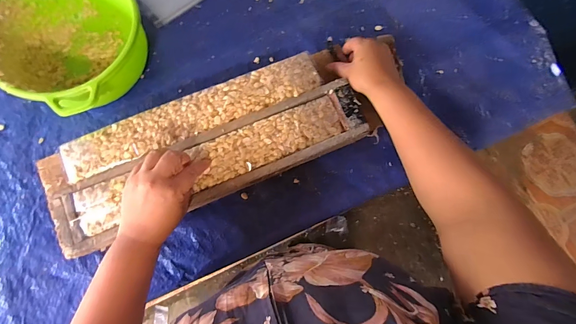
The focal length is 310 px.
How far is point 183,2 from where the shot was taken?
21.02 inches

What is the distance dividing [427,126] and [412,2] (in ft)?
0.987

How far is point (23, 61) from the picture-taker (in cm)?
46.5

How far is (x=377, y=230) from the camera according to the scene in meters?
1.257

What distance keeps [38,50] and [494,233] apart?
0.668 m

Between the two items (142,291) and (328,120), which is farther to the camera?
(328,120)

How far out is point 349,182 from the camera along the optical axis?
0.462 metres

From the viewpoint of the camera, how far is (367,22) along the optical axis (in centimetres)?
53.6

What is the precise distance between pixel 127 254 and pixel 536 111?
0.614 metres

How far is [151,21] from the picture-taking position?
20.56 inches

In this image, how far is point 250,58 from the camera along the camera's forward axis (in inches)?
20.37

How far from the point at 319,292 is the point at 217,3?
50.1 cm

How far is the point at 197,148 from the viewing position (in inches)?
16.65

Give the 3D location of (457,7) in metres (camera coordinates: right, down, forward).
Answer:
(0.297, -0.270, 0.542)

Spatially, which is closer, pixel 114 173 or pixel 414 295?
pixel 414 295

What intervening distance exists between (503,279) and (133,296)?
1.175 feet

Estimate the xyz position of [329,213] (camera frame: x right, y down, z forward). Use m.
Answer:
(0.061, 0.075, 0.449)

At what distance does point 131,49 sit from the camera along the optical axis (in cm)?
42.9

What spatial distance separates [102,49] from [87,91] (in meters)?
0.157

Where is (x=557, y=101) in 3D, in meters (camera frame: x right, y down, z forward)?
(0.442, -0.099, 0.507)

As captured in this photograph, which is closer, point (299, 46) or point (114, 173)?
point (114, 173)

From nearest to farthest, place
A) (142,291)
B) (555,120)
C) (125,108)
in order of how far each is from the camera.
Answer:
(142,291) → (125,108) → (555,120)

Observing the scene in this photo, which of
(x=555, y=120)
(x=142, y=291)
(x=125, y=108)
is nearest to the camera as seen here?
(x=142, y=291)
